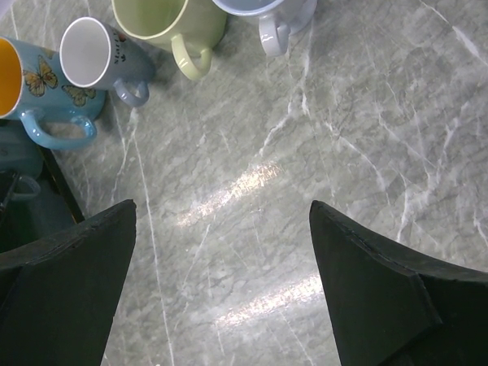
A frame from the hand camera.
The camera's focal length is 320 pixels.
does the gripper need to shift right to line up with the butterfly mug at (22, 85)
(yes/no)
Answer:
No.
